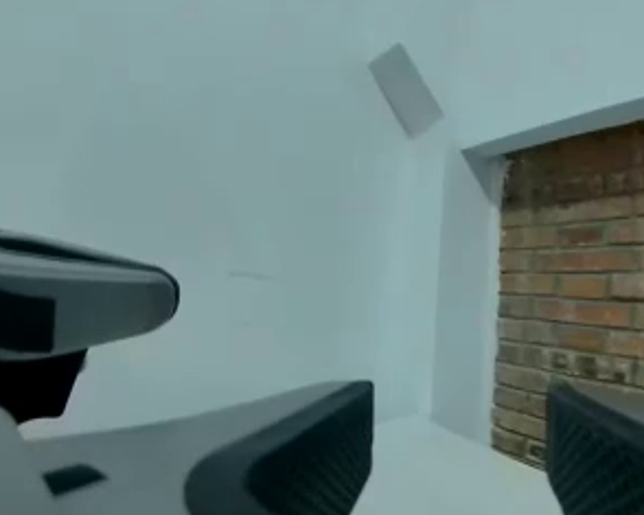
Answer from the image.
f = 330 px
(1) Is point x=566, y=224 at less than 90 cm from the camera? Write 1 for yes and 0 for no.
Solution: 1
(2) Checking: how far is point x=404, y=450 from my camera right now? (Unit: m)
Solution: about 0.586 m
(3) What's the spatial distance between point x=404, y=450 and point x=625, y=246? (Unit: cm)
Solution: about 61.0 cm
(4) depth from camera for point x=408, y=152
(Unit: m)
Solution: about 0.860 m
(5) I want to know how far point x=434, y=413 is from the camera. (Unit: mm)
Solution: about 713 mm
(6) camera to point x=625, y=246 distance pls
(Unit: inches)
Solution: about 18.5 in
